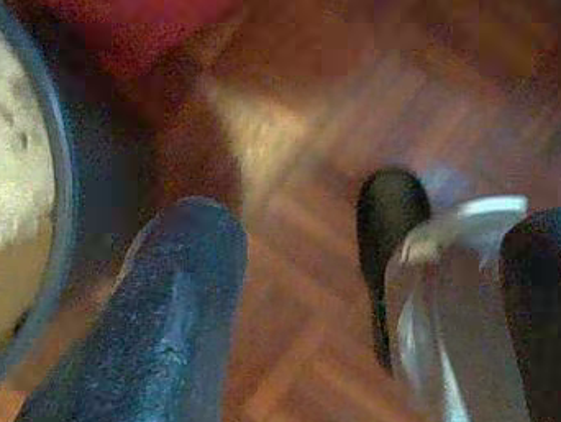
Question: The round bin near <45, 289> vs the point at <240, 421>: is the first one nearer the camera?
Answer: Yep

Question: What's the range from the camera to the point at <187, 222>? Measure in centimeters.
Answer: ~9.1 centimetres

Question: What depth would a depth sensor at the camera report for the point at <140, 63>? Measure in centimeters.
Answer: ~58.3 centimetres

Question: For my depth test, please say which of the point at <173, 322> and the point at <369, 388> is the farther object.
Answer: The point at <369, 388>

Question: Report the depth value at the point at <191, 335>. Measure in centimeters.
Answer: ~6.7 centimetres

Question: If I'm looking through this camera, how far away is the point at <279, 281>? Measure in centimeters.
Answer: ~63.6 centimetres

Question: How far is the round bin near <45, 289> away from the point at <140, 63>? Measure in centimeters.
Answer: ~28.0 centimetres

